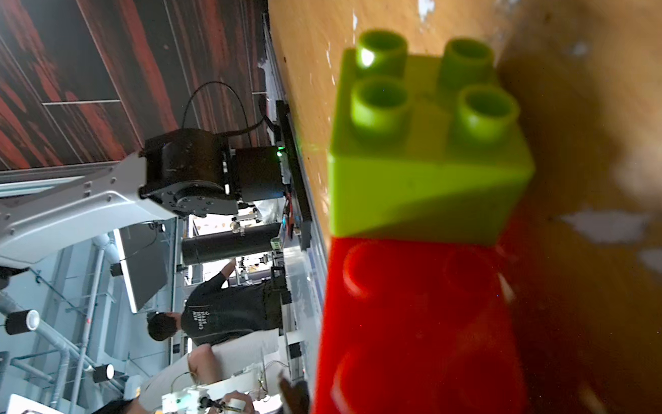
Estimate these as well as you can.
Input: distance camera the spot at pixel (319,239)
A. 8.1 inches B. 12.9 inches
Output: B
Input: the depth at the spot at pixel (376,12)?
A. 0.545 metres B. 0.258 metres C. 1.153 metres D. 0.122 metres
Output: D
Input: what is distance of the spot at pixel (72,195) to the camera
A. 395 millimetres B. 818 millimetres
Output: A
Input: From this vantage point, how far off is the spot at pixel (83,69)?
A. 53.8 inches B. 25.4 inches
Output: B
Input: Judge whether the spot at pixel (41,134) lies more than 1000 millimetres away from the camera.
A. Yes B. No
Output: B
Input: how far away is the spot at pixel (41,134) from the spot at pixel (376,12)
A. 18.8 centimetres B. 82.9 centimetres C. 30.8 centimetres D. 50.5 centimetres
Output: B
